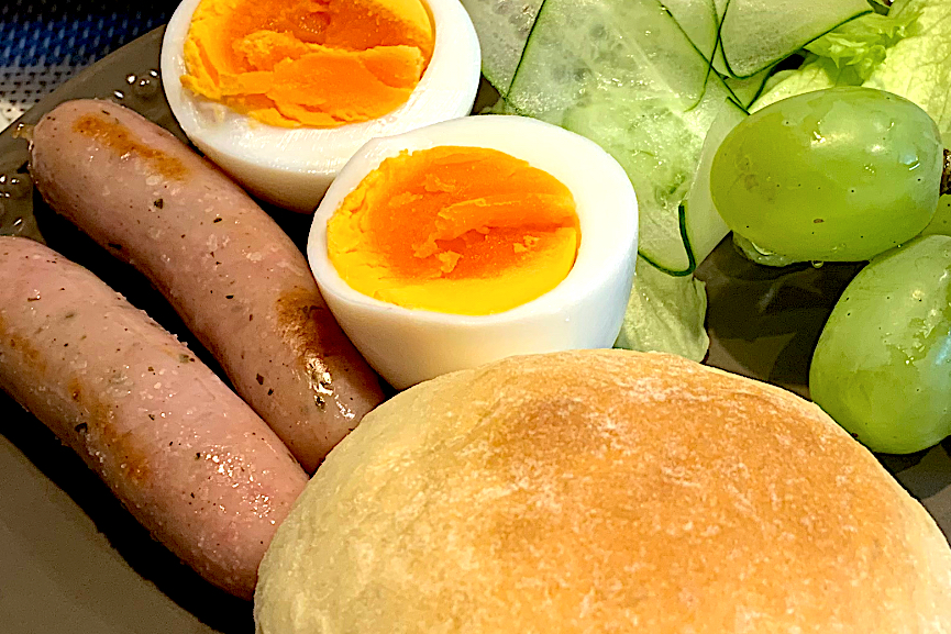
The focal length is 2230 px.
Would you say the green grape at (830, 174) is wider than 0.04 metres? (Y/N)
N

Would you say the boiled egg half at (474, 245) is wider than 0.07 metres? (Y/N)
N

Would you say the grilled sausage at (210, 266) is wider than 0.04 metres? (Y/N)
N

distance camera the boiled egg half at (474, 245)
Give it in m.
Approx. 0.307 metres

